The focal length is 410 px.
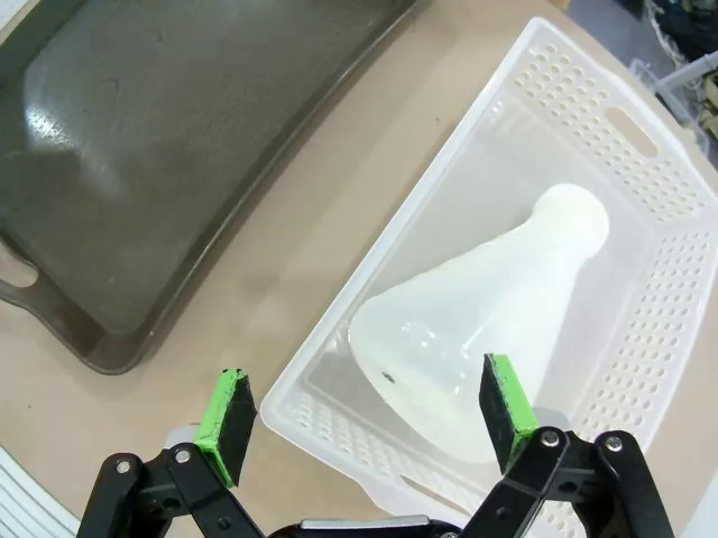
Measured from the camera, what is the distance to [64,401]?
0.721 ft

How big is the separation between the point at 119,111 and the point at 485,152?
26.6 centimetres

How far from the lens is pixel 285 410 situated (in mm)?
176

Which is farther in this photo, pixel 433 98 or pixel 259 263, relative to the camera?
pixel 433 98

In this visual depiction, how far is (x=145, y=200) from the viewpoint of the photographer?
236mm

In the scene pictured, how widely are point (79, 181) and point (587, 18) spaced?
79.97 inches

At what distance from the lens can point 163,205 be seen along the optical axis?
0.781 feet

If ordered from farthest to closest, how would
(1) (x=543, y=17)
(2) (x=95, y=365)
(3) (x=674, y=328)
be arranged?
(1) (x=543, y=17) → (3) (x=674, y=328) → (2) (x=95, y=365)

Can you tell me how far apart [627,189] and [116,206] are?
1.272 feet

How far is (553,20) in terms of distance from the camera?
0.299 metres

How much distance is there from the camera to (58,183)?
0.228 meters

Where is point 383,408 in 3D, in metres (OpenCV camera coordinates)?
(0.015, 0.083, 0.251)

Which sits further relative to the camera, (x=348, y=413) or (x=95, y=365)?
(x=348, y=413)

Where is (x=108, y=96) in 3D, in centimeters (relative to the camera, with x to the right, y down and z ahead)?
(-18.5, -13.3, 23.7)

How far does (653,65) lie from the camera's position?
144.1 cm

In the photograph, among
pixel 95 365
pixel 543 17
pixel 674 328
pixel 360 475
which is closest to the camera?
pixel 360 475

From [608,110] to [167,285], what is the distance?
13.06 inches

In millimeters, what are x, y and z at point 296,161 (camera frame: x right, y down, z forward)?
(-41, -76, 255)

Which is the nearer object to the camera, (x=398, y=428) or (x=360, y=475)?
(x=360, y=475)

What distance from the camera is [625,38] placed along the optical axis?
4.684 feet

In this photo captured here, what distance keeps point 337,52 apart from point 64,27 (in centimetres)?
24.7

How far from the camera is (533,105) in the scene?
0.913ft

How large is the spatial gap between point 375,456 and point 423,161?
189mm
